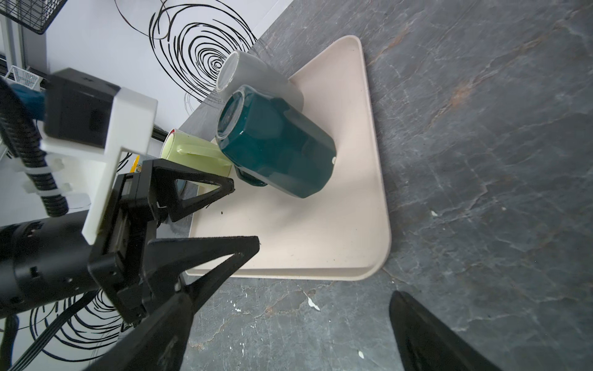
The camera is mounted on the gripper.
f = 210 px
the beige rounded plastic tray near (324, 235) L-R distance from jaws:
Right: 3.4 centimetres.
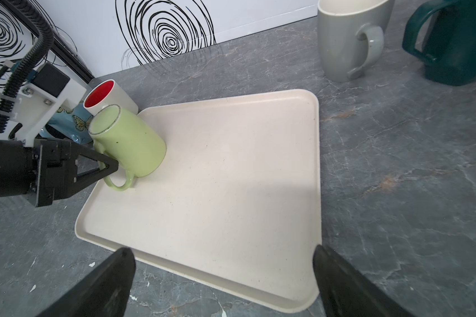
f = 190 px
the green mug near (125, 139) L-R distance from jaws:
Left: 14.8 centimetres.
